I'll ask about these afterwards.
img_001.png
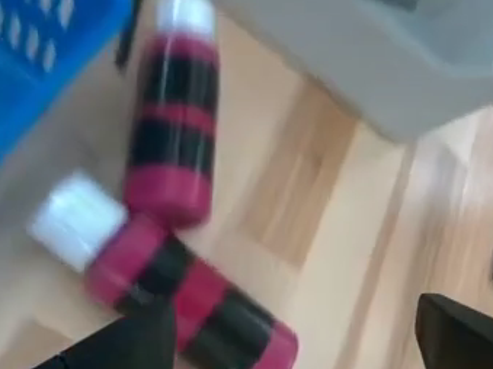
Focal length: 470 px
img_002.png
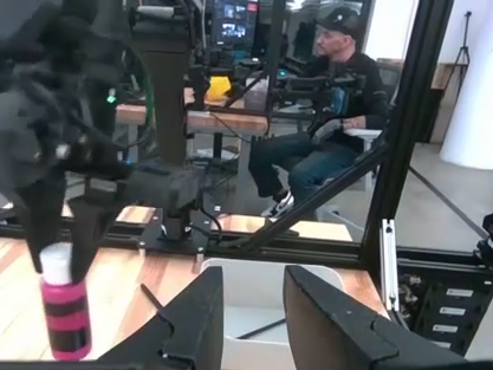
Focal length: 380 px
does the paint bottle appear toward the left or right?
Left.
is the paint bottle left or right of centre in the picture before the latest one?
Left.
